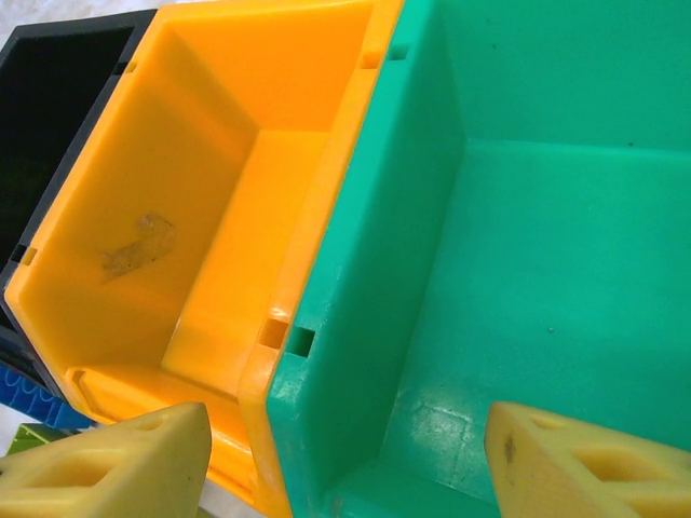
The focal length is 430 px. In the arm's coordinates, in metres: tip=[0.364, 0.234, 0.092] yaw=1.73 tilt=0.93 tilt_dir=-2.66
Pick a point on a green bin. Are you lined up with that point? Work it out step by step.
Green bin: at (540, 270)
Where the gripper would land, going straight down: (426, 433)
Error right in the image ≈ 0.050 m
Error up in the image ≈ 0.058 m
Image right, in the arm's axes = (cos(yaw), sin(yaw)) = (cos(1.73), sin(1.73)) = (-0.159, 0.987)
Image up, in the arm's axes = (-sin(yaw), cos(yaw)) = (-0.987, -0.159)
Move = error right · image right + error up · image up = 0.050 · (-0.159, 0.987) + 0.058 · (-0.987, -0.159) = (-0.065, 0.040) m
Target = tip + move = (0.364, 0.234) + (-0.065, 0.040) = (0.299, 0.274) m
Length of the move = √((-0.065)² + 0.040²) = 0.076 m
Lined up (within 0.02 m)? 0.076 ≥ 0.02, so no
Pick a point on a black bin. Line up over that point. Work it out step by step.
Black bin: at (54, 108)
Where the gripper would land, going straight down: (426, 433)
Error right in the image ≈ -0.204 m
Error up in the image ≈ 0.188 m
Image right, in the arm's axes = (cos(yaw), sin(yaw)) = (cos(1.73), sin(1.73)) = (-0.159, 0.987)
Image up, in the arm's axes = (-sin(yaw), cos(yaw)) = (-0.987, -0.159)
Move = error right · image right + error up · image up = -0.204 · (-0.159, 0.987) + 0.188 · (-0.987, -0.159) = (-0.153, -0.231) m
Target = tip + move = (0.364, 0.234) + (-0.153, -0.231) = (0.211, 0.003) m
Length of the move = √((-0.153)² + (-0.231)²) = 0.277 m
Lined up to begin with (within 0.02 m)? 0.277 ≥ 0.02, so no
